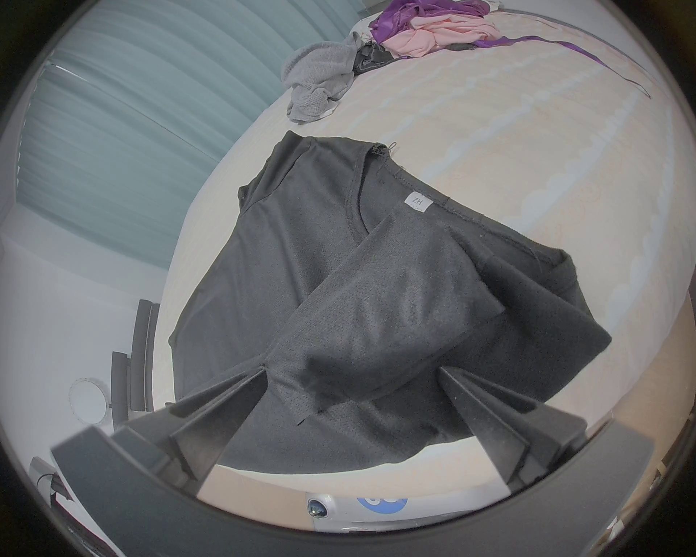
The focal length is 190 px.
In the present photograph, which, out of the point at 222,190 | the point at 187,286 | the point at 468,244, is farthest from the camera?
the point at 222,190

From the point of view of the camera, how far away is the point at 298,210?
19.4 centimetres

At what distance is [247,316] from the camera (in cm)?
19.0

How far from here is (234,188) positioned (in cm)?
40.6

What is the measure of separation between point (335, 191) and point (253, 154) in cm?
45.3

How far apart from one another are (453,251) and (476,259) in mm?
15

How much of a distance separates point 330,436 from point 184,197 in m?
2.038

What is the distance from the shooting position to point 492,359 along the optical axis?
7.4cm

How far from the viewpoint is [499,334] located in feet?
0.248

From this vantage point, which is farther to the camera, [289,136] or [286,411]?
[289,136]

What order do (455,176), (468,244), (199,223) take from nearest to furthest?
1. (468,244)
2. (455,176)
3. (199,223)

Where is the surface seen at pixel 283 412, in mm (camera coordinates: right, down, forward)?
(-52, 110, 129)

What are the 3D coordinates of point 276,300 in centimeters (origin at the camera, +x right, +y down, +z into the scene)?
(-6.8, 2.1, 17.0)

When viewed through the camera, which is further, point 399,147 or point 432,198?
point 399,147

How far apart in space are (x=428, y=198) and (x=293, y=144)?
236mm

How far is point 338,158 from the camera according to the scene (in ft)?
0.611

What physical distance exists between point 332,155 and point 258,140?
0.507 metres

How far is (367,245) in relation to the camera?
113 mm

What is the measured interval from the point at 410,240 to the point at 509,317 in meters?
0.067

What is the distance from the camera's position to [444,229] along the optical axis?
10.1cm

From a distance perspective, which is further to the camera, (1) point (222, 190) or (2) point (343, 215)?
(1) point (222, 190)

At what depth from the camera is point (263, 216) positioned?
23.6 cm

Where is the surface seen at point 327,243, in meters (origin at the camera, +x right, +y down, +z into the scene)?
(-0.017, -0.030, 0.157)
